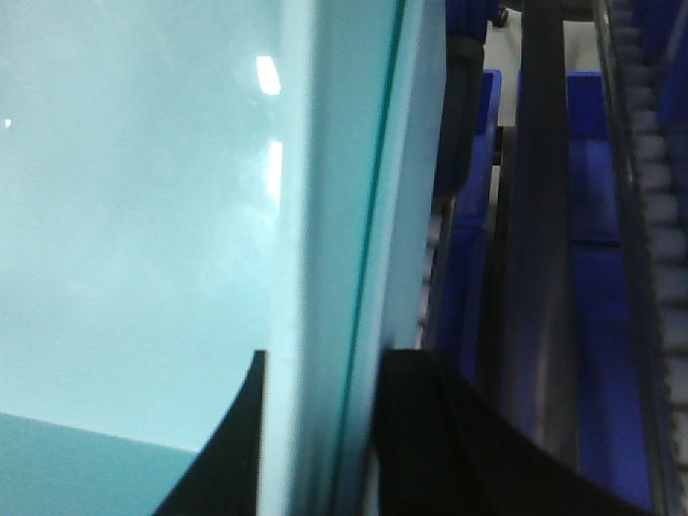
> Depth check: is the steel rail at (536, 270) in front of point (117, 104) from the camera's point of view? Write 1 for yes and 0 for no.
0
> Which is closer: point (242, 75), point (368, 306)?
point (368, 306)
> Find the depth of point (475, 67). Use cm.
38.3
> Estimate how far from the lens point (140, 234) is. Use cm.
21.1
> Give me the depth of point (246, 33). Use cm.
20.0
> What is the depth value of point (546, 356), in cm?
31.4
